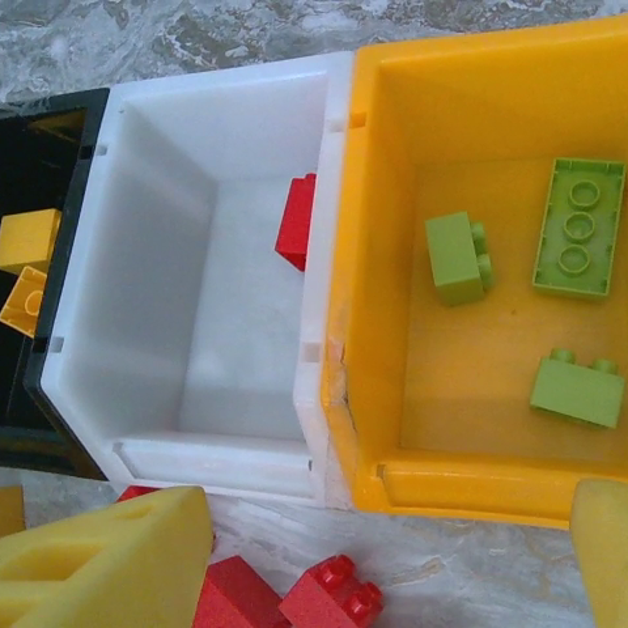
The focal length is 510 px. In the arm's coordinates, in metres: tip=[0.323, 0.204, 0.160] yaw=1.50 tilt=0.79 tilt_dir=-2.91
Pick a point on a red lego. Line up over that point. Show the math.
Red lego: pixel (297, 220)
Where the gripper would land: (469, 491)
Offset right in the image: about -0.074 m
Offset up in the image: about 0.122 m
Image right, in the arm's axes = (cos(yaw), sin(yaw)) = (cos(1.50), sin(1.50)) = (0.071, 0.997)
Image up, in the arm's axes = (-sin(yaw), cos(yaw)) = (-0.997, 0.071)
Move = offset right * image right + offset up * image up = -0.074 * (0.071, 0.997) + 0.122 * (-0.997, 0.071) = (-0.127, -0.065) m
Target = tip + move = (0.323, 0.204) + (-0.127, -0.065) = (0.196, 0.139) m
Distance to move = sqrt((-0.127)^2 + (-0.065)^2) = 0.143 m
Lined up before the move (within 0.02 m)? 0.143 >= 0.02, so no
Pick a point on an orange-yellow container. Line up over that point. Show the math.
Orange-yellow container: pixel (539, 478)
Where the gripper would land: (469, 491)
Offset right in the image: about 0.025 m
Offset up in the image: about 0.004 m
Image right, in the arm's axes = (cos(yaw), sin(yaw)) = (cos(1.50), sin(1.50)) = (0.071, 0.997)
Image up, in the arm's axes = (-sin(yaw), cos(yaw)) = (-0.997, 0.071)
Move = offset right * image right + offset up * image up = 0.025 * (0.071, 0.997) + 0.004 * (-0.997, 0.071) = (-0.002, 0.025) m
Target = tip + move = (0.323, 0.204) + (-0.002, 0.025) = (0.321, 0.229) m
Distance to move = sqrt((-0.002)^2 + 0.025^2) = 0.025 m
Lined up before the move (within 0.02 m)? 0.025 >= 0.02, so no
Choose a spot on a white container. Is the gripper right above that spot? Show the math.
White container: pixel (200, 144)
Where the gripper would land: (469, 491)
Offset right in the image: about -0.125 m
Offset up in the image: about 0.169 m
Image right, in the arm's axes = (cos(yaw), sin(yaw)) = (cos(1.50), sin(1.50)) = (0.071, 0.997)
Image up, in the arm's axes = (-sin(yaw), cos(yaw)) = (-0.997, 0.071)
Move = offset right * image right + offset up * image up = -0.125 * (0.071, 0.997) + 0.169 * (-0.997, 0.071) = (-0.177, -0.113) m
Target = tip + move = (0.323, 0.204) + (-0.177, -0.113) = (0.146, 0.091) m
Distance to move = sqrt((-0.177)^2 + (-0.113)^2) = 0.210 m
Lined up (within 0.02 m)? 0.210 >= 0.02, so no
